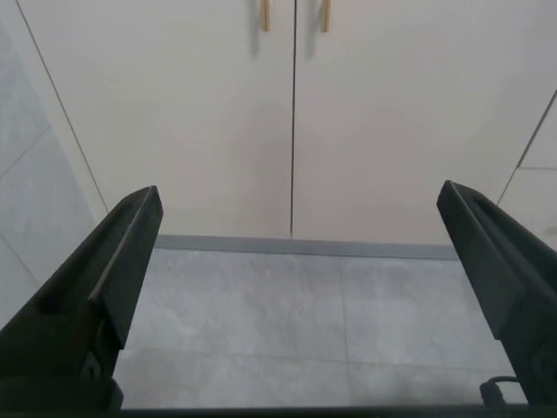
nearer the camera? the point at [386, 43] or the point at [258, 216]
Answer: The point at [386, 43].
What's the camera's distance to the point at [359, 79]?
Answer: Roughly 0.618 m.
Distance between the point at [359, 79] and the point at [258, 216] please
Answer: Roughly 0.371 m.
